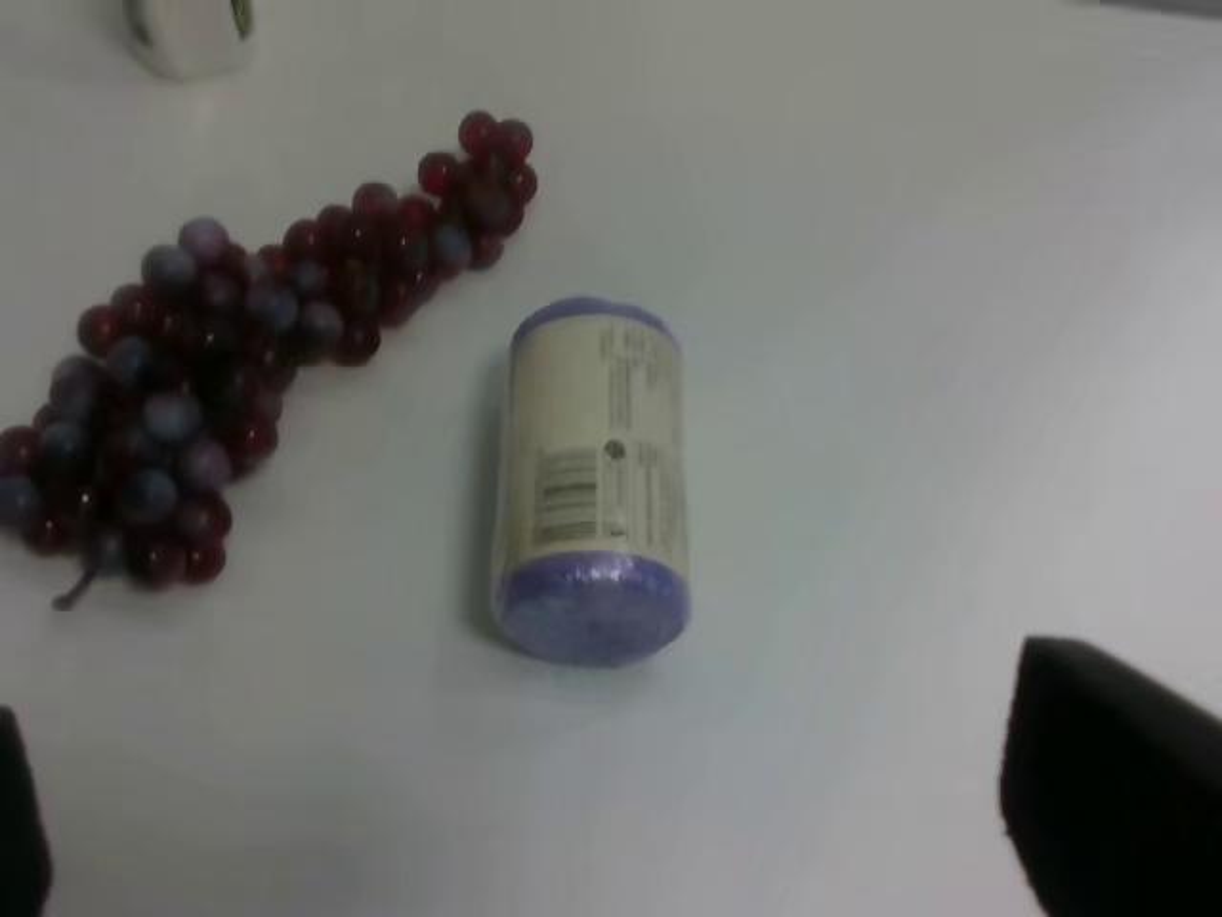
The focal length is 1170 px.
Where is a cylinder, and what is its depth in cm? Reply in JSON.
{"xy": [589, 480], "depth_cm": 36.0}
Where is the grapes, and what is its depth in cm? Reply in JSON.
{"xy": [230, 381], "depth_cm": 39.8}
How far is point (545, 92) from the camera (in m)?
0.550
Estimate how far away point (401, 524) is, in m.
0.417
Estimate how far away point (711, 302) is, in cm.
48.0
